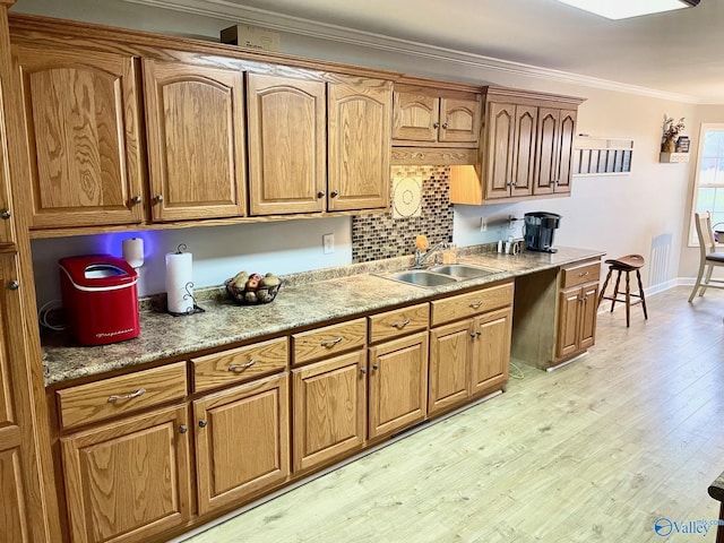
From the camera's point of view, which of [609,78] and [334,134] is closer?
[334,134]

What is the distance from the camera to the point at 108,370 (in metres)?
1.92

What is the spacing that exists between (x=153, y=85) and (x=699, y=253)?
7.25 m

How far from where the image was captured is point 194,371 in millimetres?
2150

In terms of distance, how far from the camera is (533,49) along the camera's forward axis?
3.65 metres

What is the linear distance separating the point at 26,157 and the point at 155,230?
836 mm

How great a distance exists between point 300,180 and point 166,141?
27.2 inches

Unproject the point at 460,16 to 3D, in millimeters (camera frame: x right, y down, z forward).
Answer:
(521, -1342, 2832)

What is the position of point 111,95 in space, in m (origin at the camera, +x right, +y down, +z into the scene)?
(-0.96, -0.67, 2.06)

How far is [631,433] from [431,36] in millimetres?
2694

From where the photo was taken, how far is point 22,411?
1706 mm

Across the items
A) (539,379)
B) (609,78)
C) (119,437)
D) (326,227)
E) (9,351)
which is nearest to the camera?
(9,351)

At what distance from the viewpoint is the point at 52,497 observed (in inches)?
71.9

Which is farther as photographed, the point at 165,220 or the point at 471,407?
the point at 471,407

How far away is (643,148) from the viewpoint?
19.6 feet

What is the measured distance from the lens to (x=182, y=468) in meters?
2.19

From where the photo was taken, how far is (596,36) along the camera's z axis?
3266 millimetres

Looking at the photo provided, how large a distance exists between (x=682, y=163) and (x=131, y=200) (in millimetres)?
6800

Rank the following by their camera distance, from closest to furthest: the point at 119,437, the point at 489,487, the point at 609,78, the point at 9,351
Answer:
1. the point at 9,351
2. the point at 119,437
3. the point at 489,487
4. the point at 609,78

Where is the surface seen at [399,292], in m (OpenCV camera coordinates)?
(0.21, 0.12, 3.00)

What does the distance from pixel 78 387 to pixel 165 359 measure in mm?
314

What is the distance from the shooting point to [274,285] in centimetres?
273

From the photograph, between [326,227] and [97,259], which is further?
[326,227]
